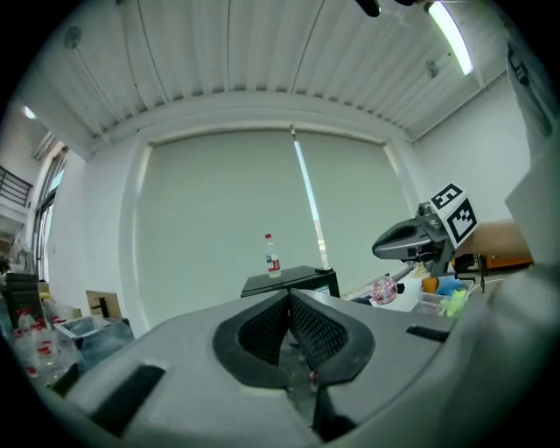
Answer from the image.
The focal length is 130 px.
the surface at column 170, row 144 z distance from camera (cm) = 110.6
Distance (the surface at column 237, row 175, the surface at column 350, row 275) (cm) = 149.7
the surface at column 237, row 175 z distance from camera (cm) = 119.3
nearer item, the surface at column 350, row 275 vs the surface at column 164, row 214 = surface at column 164, row 214
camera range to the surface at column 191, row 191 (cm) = 107.0
